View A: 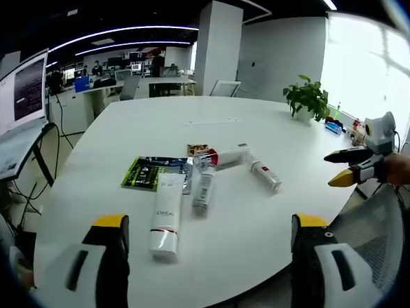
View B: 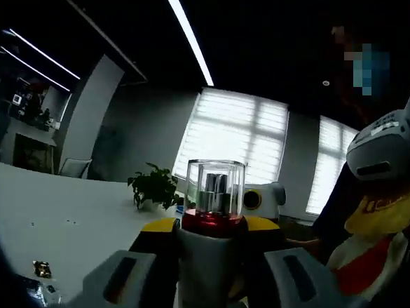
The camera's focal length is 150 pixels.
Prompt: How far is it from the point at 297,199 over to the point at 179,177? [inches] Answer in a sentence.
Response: The estimated distance from the point at 179,177 to the point at 297,199 is 82.2 inches.

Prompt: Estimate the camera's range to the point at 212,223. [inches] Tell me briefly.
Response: The scene depth at the point at 212,223 is 3.3 inches.

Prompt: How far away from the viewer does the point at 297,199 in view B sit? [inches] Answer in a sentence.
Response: From the look of it, the point at 297,199 in view B is 79.4 inches from the camera.

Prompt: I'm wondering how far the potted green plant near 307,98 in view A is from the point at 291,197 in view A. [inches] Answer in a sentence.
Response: The straight-line distance between the point at 291,197 in view A and the potted green plant near 307,98 in view A is 32.4 inches.

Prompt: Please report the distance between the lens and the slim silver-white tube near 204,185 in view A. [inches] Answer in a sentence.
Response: The depth of the slim silver-white tube near 204,185 in view A is 11.1 inches.

